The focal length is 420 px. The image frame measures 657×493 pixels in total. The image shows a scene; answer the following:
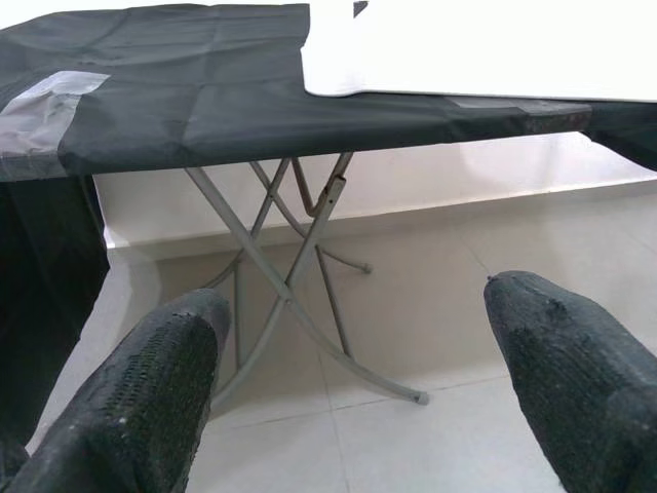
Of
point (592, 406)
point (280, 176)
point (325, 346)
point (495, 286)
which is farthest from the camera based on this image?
point (280, 176)

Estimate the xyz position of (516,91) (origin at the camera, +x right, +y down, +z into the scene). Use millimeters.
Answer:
(175, -146, 393)

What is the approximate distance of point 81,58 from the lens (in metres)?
0.60

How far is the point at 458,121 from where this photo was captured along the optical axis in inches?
14.33

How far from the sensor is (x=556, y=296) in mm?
81

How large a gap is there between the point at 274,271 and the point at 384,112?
0.45 metres

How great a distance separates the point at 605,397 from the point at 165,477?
6.9 cm

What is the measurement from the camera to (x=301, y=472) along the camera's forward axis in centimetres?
86.8

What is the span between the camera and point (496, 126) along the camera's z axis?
14.50 inches

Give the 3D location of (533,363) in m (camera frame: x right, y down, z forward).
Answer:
(0.038, 0.022, 0.078)

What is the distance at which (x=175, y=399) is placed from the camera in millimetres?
69

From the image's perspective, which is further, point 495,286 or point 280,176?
point 280,176

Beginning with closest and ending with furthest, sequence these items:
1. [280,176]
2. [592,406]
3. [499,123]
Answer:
1. [592,406]
2. [499,123]
3. [280,176]

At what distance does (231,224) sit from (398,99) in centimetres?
39.1

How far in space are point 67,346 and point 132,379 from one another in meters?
0.82

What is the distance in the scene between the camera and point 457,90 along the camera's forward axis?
40.3 centimetres

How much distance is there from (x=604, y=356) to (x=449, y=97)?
15.18 inches

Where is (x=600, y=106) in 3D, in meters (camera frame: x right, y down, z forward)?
(0.244, -0.127, 0.377)

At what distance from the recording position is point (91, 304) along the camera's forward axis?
0.84m

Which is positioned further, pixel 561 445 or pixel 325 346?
pixel 325 346

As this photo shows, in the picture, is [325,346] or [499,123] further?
[325,346]

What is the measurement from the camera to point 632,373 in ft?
0.20
